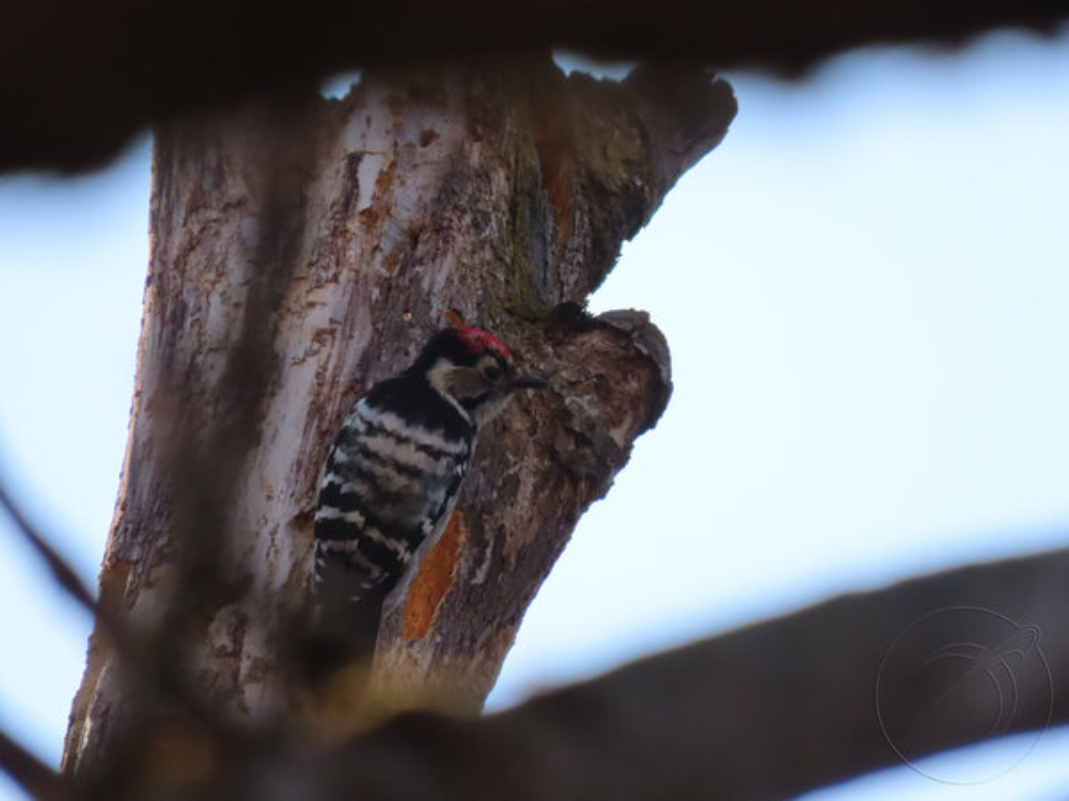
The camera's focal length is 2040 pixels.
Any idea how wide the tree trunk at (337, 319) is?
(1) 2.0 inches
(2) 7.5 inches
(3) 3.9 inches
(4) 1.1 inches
2
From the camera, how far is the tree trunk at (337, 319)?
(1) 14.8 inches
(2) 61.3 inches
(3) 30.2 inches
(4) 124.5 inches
3
